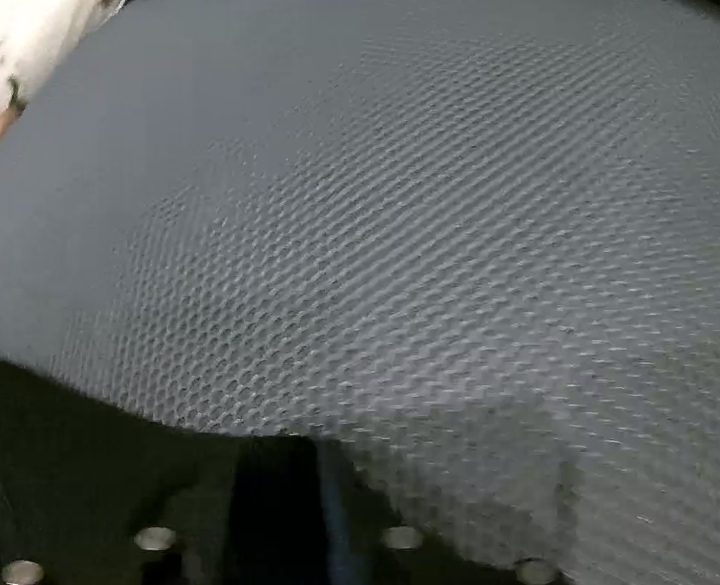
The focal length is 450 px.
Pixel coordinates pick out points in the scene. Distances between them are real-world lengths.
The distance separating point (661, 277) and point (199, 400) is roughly 176 millimetres.
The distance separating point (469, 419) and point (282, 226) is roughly 106 millimetres.
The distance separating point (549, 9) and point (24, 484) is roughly 350 millimetres.
